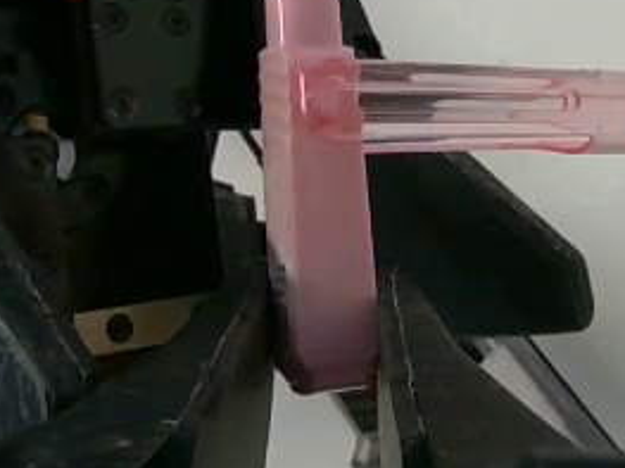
(1) i need the depth for the point at (191,122)
(a) 19.9 centimetres
(b) 4.7 centimetres
(c) 7.6 centimetres
(d) 12.3 centimetres
Solution: (a)
(2) how far is the point at (79,314) from the point at (191,122) in real life
(a) 3.1 centimetres
(b) 4.6 centimetres
(c) 6.7 centimetres
Solution: (b)
(3) What's the distance between the point at (179,138) and the point at (298,72)?
(a) 3.5 centimetres
(b) 7.4 centimetres
(c) 1.7 centimetres
Solution: (b)
(4) How far does the point at (519,362) lie from the point of view of this shot?
(a) 21.0 centimetres
(b) 42.1 centimetres
Solution: (b)
(5) Compute the norm of the vector from the point at (519,362) to the point at (447,176).
(a) 40.7 centimetres
(b) 27.6 centimetres
(c) 18.7 centimetres
Solution: (b)
(6) Is the point at (79,314) nearer to the camera than the point at (298,72), or the other way round?
(a) the point at (298,72)
(b) the point at (79,314)
Solution: (a)
(7) The point at (447,176) or the point at (179,138): which one is nearer the camera?
(a) the point at (447,176)
(b) the point at (179,138)
Solution: (a)
(8) please estimate depth for the point at (509,355)
(a) 11.1 centimetres
(b) 5.6 centimetres
(c) 42.5 centimetres
(d) 21.7 centimetres
Solution: (c)
